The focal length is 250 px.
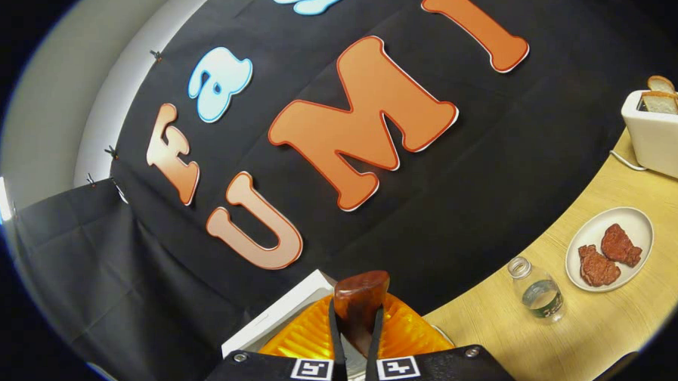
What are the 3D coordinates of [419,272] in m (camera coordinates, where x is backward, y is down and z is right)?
(-0.607, 0.258, 0.219)

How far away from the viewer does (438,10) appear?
39.5 cm

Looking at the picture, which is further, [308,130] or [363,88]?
[308,130]

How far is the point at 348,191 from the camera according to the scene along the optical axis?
57.5 cm

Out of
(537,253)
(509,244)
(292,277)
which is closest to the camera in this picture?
(537,253)

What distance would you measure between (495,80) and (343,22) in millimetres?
399

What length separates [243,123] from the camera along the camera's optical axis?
587mm

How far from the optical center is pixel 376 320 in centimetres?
9.4

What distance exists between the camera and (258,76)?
0.542 meters

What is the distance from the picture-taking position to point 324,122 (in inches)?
21.17

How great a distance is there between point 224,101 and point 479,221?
772 millimetres

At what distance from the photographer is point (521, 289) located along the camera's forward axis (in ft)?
0.769

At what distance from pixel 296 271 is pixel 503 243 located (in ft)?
1.990

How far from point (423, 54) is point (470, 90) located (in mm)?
142

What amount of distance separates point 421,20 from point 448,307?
841 millimetres

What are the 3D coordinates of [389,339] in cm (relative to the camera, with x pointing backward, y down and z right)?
(-8.0, 6.9, 1.9)

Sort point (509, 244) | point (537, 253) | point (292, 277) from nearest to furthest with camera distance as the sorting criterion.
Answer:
point (537, 253) < point (509, 244) < point (292, 277)

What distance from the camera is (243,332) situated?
0.252 m

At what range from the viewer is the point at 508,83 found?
418 mm

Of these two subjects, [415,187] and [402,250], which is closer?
[415,187]

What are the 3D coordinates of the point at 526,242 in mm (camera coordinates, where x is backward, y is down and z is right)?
(-515, 171, 519)

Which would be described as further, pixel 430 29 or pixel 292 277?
pixel 292 277

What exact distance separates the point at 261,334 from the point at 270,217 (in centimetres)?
44.3
